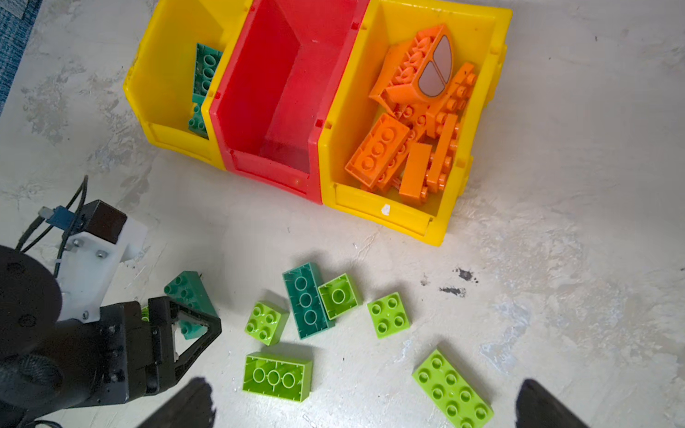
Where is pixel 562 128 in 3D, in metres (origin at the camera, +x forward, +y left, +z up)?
(0.283, -0.208, 0.075)

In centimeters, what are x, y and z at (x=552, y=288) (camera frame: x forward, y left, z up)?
(26.0, -18.5, -6.2)

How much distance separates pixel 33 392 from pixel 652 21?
1.797 feet

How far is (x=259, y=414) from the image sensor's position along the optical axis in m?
0.32

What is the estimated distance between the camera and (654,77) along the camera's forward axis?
10.55 inches

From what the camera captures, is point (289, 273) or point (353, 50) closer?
point (353, 50)

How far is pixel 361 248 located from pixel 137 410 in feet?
1.02

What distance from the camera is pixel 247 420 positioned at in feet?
1.05

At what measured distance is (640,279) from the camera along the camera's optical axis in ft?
0.79

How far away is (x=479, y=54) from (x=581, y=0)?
0.13 meters

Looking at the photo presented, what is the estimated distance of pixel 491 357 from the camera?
0.867 ft

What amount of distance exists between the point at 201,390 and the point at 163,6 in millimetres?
407

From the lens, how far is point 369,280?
311 millimetres

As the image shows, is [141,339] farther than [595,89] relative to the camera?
No

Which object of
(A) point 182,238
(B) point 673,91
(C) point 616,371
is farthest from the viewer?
(A) point 182,238

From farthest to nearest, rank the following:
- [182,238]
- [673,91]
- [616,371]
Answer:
1. [182,238]
2. [673,91]
3. [616,371]

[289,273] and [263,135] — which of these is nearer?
[289,273]

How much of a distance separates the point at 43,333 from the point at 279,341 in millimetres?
192

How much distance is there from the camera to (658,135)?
258 mm

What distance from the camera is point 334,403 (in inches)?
11.74

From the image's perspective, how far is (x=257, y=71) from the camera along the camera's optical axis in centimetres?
34.2

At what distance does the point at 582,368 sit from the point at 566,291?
0.195 feet

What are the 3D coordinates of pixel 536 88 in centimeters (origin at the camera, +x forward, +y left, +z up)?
(29.8, -19.1, 11.5)
